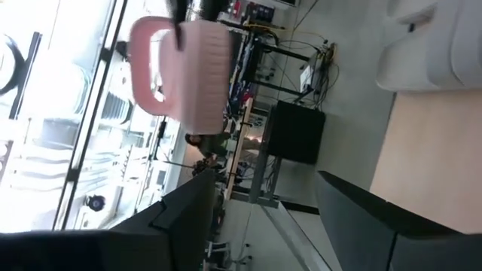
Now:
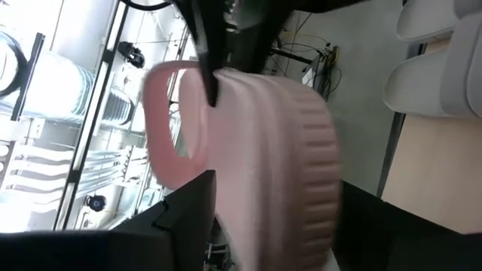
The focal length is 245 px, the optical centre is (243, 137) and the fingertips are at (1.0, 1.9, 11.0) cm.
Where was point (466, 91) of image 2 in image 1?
[449, 58]
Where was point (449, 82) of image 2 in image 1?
[434, 51]
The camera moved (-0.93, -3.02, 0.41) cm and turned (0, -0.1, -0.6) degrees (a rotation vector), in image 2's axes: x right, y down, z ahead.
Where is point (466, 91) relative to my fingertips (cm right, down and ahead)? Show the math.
In image 1: (449, 58)
Lens distortion: small
With the camera's turn undone = (449, 58) rotated by (0, 0.1, 0.6) degrees = (451, 60)
Disparity in y = 60 - 91 = -31 px
Pixels from centre = 60 - 137 = -77 px
Depth = (focal length · move down - pixels from centre · move ahead) / disparity = (245 · (-3.02) - (-77) · 0.41) / (-31) = (-739.9 - (-31.57)) / (-31) = -708.33 / (-31) = 22.8 cm
Right of the camera ≈ 21.1 cm
Down from the camera ≈ -4.4 cm
From the fingertips = (right, down, depth) - fingertips = (21.1, -4.4, 22.8) - (1.0, 1.9, 11.0) = (20.1, -6.3, 11.8) cm
Between the fingers? no
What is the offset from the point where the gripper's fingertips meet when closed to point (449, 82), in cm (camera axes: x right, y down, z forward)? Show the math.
In image 1: (434, 51)
Lens distortion: small
With the camera's turn undone = (434, 51) rotated by (0, 0.1, 0.6) degrees = (436, 53)
Disparity in y = 53 - 82 = -29 px
Pixels from centre = 53 - 137 = -84 px
Depth = (focal length · move down - pixels from centre · move ahead) / disparity = (245 · (-3.02) - (-84) · 0.41) / (-29) = (-739.9 - (-34.44)) / (-29) = -705.46 / (-29) = 24.3 cm
Right of the camera ≈ 20.8 cm
Down from the camera ≈ -5.6 cm
From the fingertips = (right, down, depth) - fingertips = (20.8, -5.6, 24.3) - (1.0, 1.9, 11.0) = (19.8, -7.5, 13.3) cm
Between the fingers? no
